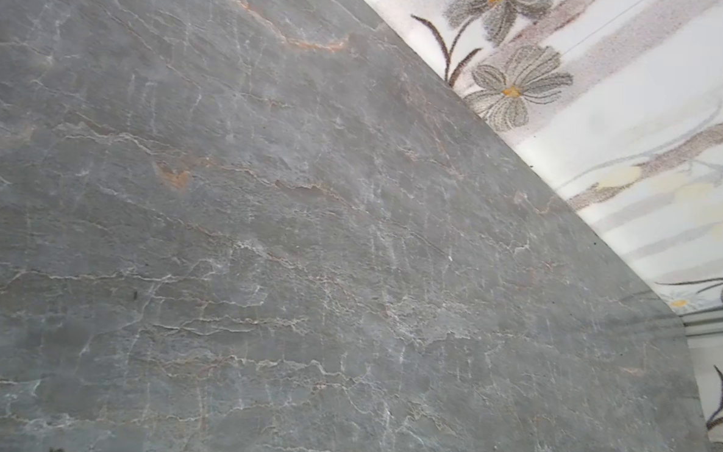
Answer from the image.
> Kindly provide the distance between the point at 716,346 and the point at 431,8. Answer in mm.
751 millimeters
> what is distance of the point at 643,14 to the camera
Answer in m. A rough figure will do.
0.46 meters
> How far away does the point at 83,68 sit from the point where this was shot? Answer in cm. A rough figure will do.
19 centimeters
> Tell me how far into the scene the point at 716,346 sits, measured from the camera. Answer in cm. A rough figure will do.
82 centimeters
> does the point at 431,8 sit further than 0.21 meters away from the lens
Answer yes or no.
yes
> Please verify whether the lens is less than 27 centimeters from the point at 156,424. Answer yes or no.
yes
